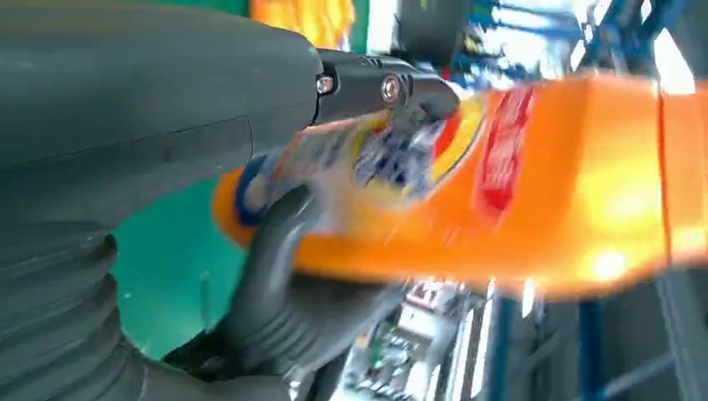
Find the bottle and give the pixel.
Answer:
(543, 184)

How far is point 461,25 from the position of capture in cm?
96.6

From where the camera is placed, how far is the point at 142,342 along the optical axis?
1.258 feet
